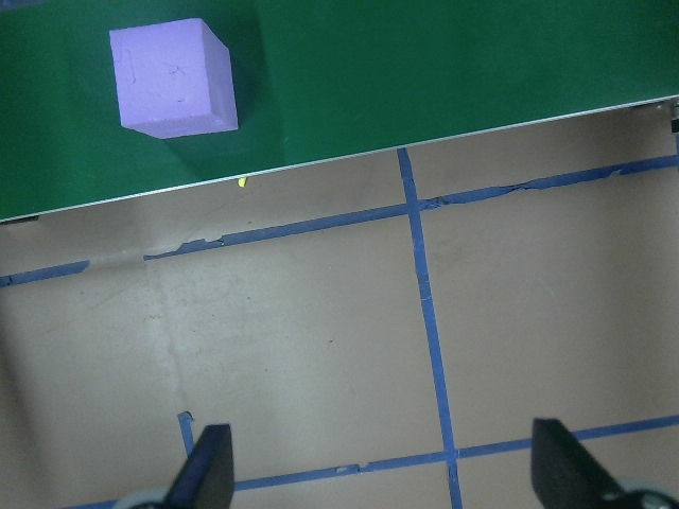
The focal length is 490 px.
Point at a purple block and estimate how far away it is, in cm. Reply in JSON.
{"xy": [173, 66], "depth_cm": 31.1}
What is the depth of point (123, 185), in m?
0.369
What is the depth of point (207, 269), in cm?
45.3
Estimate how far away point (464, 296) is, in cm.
44.9
